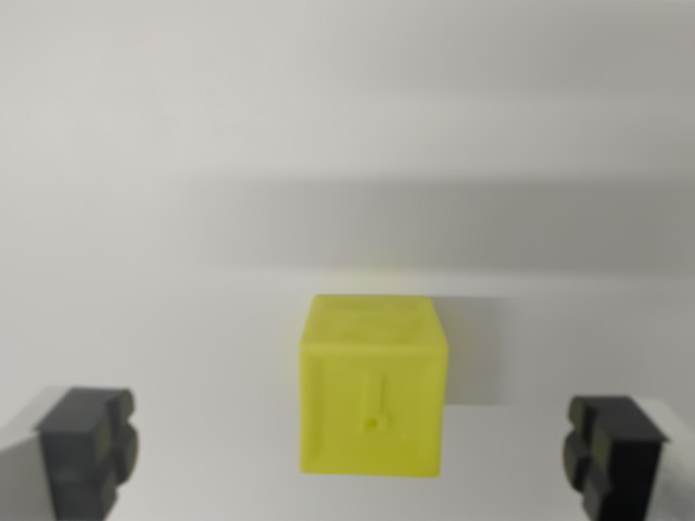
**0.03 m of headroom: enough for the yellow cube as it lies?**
no

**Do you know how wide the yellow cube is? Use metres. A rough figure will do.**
The yellow cube: about 0.05 m.

